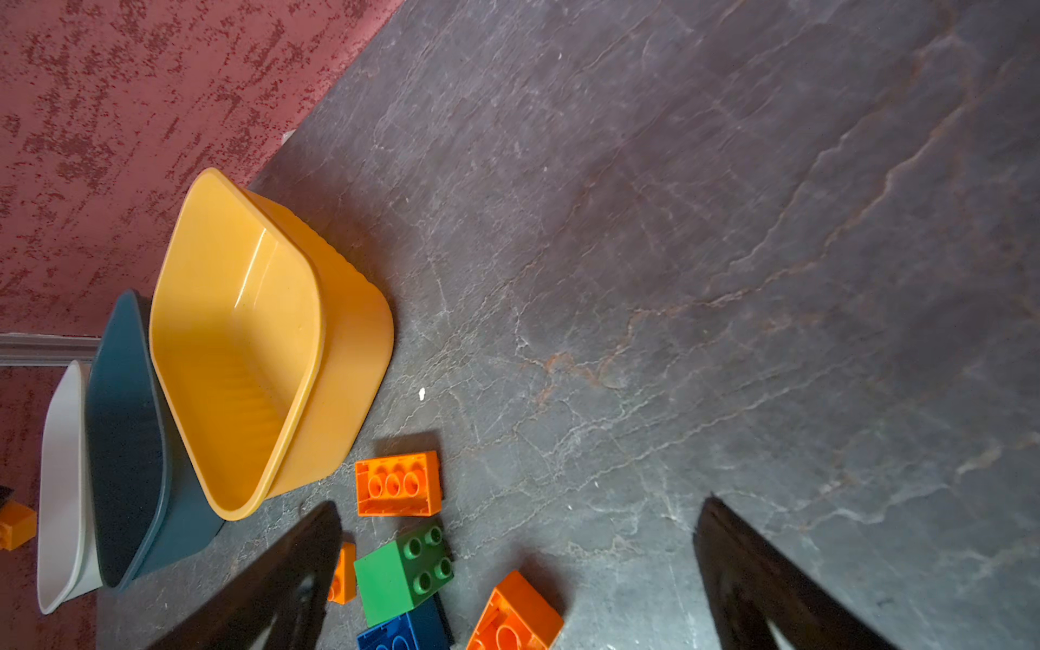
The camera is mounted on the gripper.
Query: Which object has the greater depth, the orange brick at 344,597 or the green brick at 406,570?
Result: The orange brick
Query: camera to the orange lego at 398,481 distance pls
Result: 8.8 in
